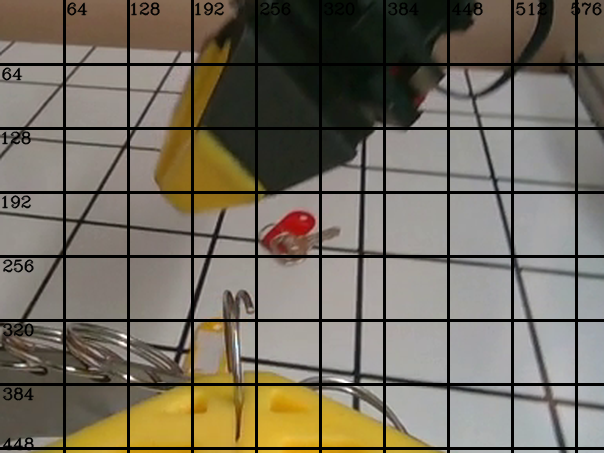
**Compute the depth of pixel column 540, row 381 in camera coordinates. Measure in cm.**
35.7

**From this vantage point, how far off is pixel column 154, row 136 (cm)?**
52.6

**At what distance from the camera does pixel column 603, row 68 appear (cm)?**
65.7

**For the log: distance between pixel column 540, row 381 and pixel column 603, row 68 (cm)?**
42.7

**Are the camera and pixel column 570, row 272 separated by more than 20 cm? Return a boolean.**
true

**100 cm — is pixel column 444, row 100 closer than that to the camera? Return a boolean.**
true

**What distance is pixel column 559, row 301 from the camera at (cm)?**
40.4

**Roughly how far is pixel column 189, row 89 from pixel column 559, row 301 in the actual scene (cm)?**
27.5

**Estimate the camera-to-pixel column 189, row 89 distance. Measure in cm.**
24.6

